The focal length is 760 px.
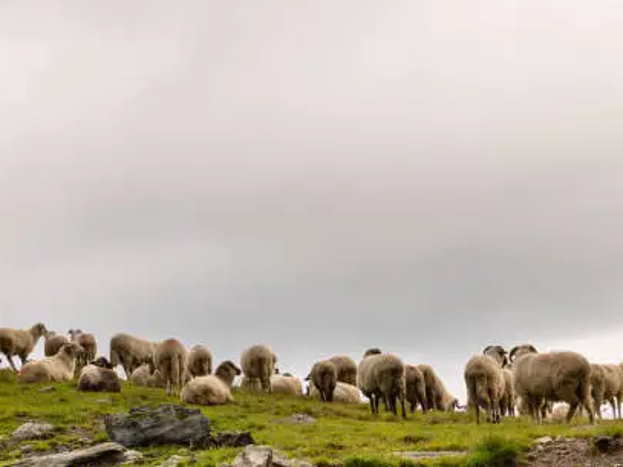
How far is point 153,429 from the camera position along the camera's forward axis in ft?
74.1

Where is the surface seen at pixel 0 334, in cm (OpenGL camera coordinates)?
(-1905, -623, -4702)

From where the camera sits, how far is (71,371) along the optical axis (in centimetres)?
4304

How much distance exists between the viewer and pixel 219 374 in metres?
40.6

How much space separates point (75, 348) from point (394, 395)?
2009 centimetres

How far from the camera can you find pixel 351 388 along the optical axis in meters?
43.7

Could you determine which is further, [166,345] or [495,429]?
[166,345]

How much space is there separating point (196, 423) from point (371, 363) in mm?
14374

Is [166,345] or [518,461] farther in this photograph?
[166,345]

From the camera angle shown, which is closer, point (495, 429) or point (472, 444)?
point (472, 444)

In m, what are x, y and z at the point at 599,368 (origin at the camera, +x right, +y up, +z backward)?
(11.36, -5.32, -29.45)

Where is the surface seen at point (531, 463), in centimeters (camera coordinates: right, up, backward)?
(534, -557, -1806)

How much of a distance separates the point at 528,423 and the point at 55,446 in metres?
16.6

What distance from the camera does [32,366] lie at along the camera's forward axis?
40853 mm

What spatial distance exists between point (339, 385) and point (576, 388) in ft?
63.9

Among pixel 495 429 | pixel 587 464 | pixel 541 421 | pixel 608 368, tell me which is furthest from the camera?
pixel 608 368

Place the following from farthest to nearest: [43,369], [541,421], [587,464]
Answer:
[43,369] > [541,421] > [587,464]

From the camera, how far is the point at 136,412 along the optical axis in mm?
23763

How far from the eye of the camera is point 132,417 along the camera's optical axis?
23.4 metres

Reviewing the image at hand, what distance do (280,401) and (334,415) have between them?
446cm

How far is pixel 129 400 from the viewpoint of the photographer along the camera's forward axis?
3418cm

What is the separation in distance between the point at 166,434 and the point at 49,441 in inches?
206

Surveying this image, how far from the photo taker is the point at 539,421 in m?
27.9
